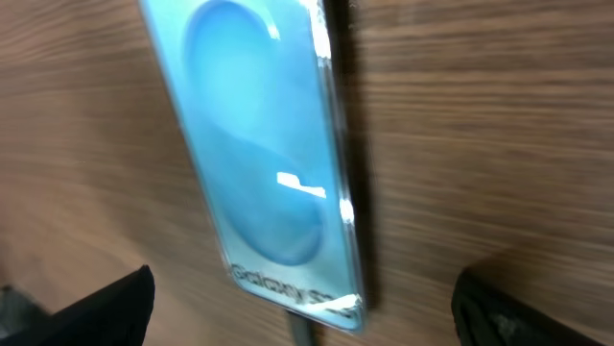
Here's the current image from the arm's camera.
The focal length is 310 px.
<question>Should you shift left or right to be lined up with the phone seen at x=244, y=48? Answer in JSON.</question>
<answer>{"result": "left"}</answer>
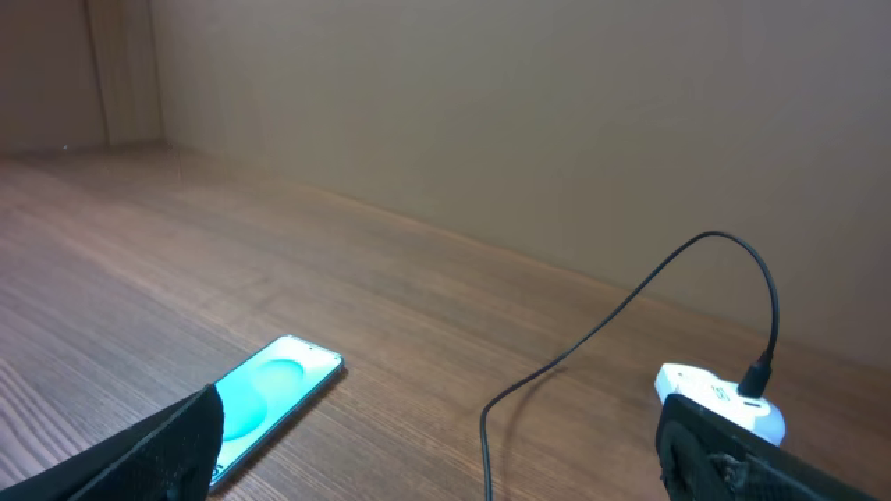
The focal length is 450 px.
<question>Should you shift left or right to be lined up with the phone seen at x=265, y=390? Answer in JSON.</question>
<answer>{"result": "left"}</answer>
